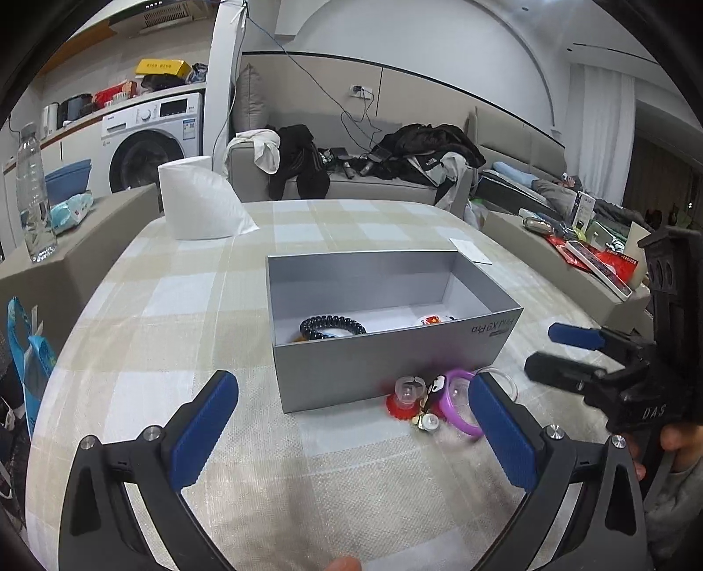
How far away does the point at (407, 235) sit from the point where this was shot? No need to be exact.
It's roughly 45 cm from the lens.
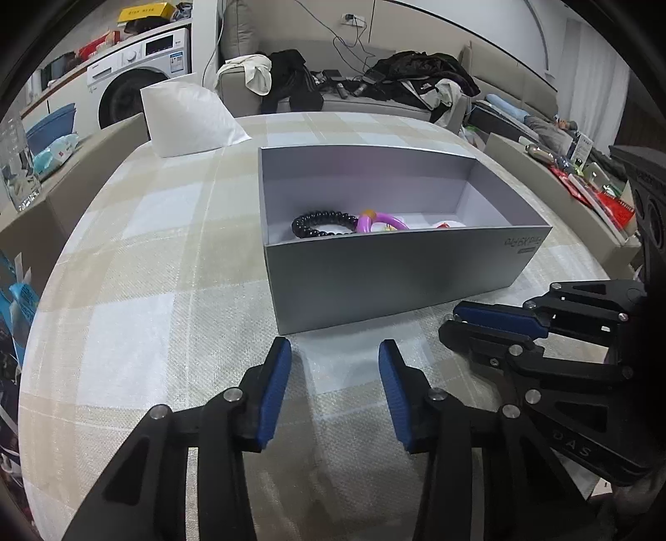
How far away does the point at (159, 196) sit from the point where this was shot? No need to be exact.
It's roughly 22 cm from the lens.
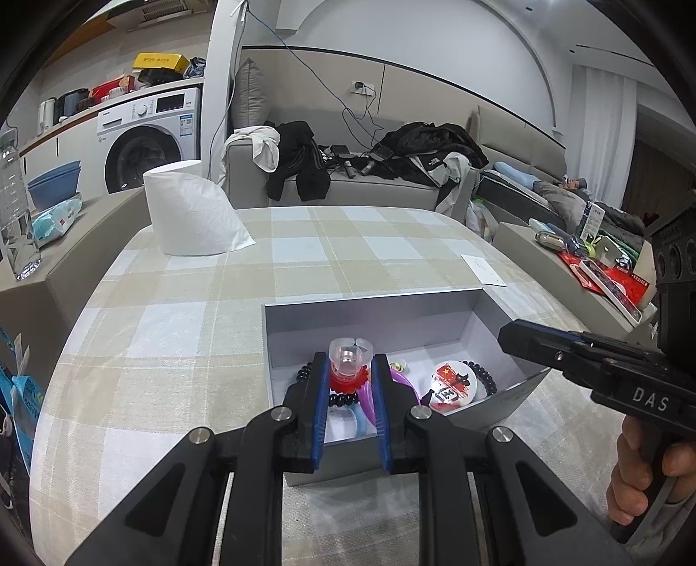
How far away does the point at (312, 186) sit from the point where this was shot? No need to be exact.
It's roughly 112 cm from the lens.
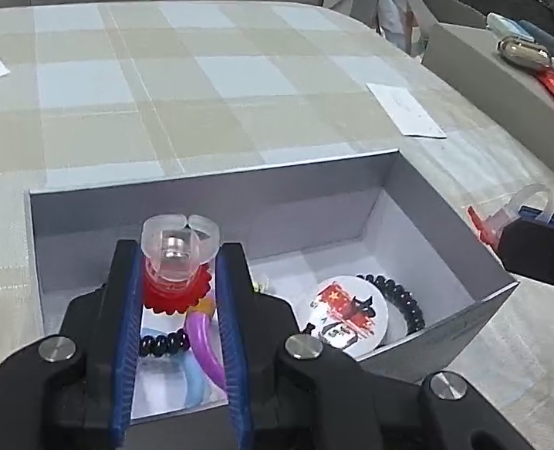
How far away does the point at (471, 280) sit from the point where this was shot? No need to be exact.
It's roughly 21 cm from the lens.
